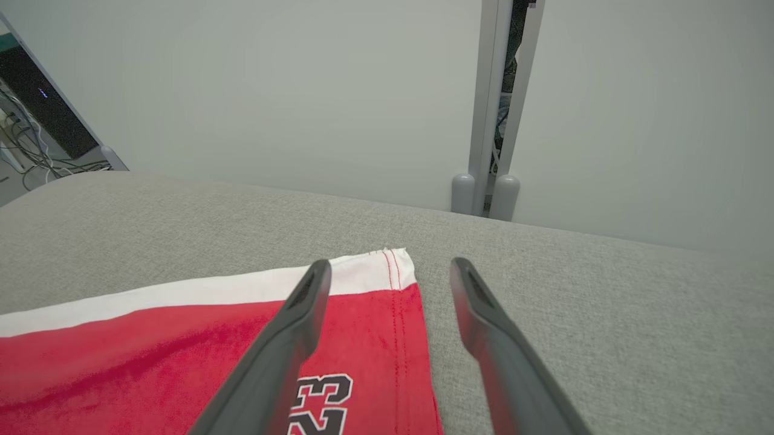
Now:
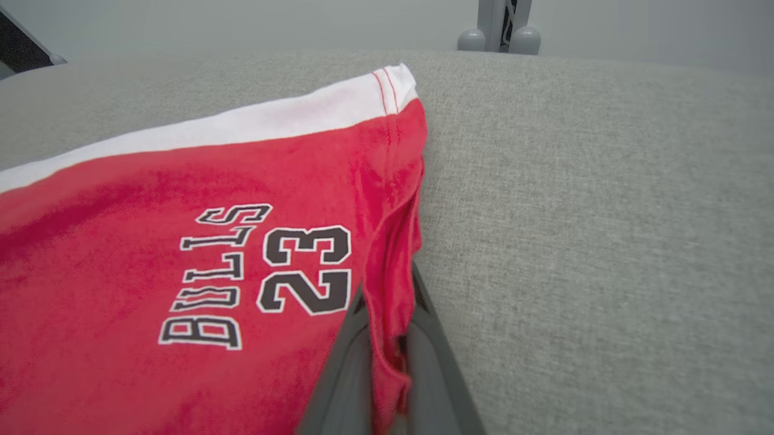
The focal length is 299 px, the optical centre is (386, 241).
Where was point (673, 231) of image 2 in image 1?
[601, 409]
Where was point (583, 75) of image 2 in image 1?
[541, 255]
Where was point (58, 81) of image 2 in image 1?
[119, 194]
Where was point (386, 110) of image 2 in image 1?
[391, 285]
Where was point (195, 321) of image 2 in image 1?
out of view
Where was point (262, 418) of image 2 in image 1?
out of view
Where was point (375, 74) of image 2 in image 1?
[385, 253]
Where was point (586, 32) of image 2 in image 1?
[559, 177]
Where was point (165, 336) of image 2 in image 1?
out of view
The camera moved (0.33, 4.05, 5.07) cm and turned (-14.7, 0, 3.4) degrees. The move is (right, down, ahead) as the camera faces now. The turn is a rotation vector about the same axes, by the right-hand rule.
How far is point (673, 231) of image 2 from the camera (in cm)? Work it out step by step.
Match in image 1: (601, 409)
Lens distortion: too large to triangulate
Depth by eye ≈ 10.5 cm
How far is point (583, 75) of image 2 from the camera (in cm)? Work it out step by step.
Match in image 1: (541, 255)
Lens distortion: small
Corrected for the turn = (541, 255) rotated by (14.7, 0, -3.4) degrees = (543, 168)
Disparity in y = 168 - 75 = 93 px
Pixels from centre = 168 - 241 = -73 px
Depth = (focal length × move down - pixels from centre × move ahead) / disparity = (299 × 4.05 - (-73) × 5.07) / 93 = (1210.95 - (-370.11)) / 93 = 1581.06 / 93 = 17.0 cm
